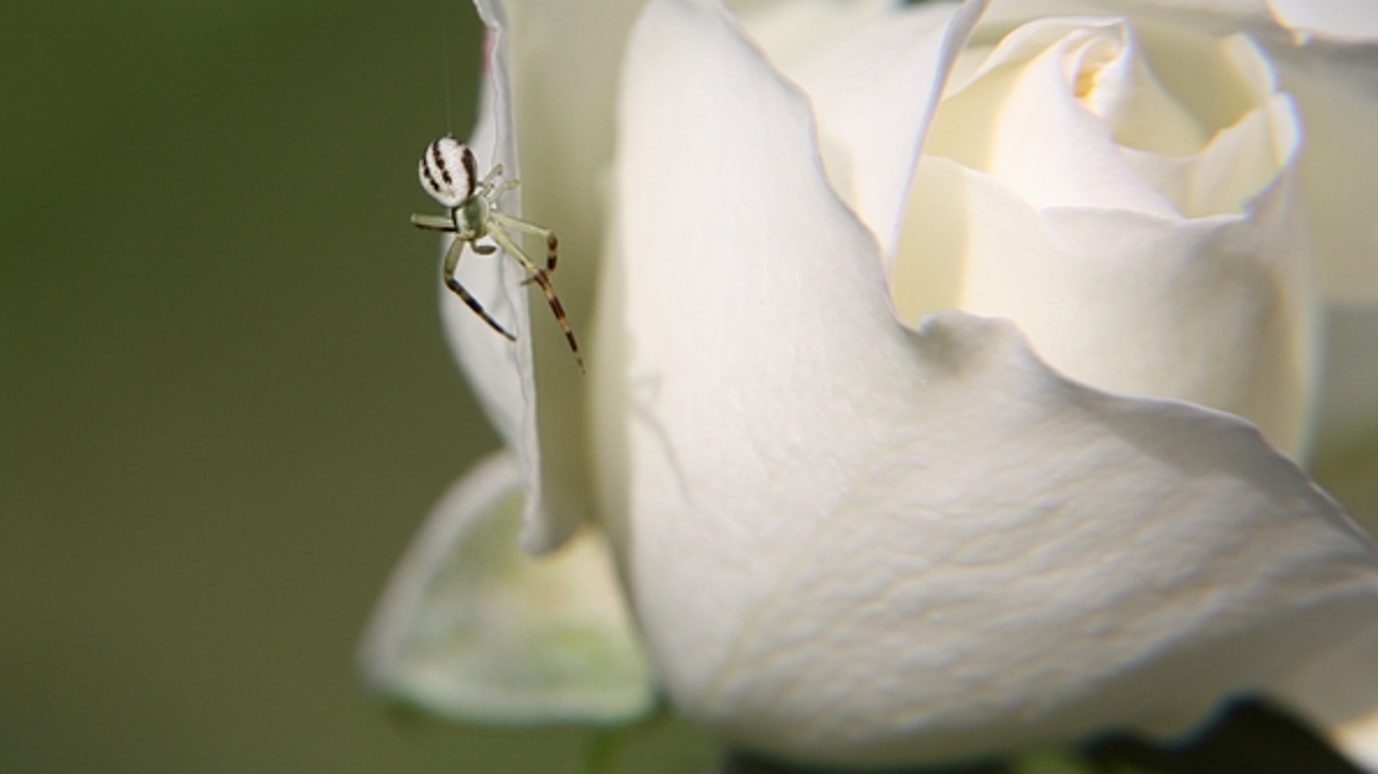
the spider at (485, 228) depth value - 14.5 centimetres
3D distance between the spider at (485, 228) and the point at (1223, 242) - 3.9 centimetres
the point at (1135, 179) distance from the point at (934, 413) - 1.5 centimetres
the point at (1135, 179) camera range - 12.9 centimetres
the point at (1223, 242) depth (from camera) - 12.8 centimetres
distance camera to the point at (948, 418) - 12.8 centimetres
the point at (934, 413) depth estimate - 12.8 centimetres
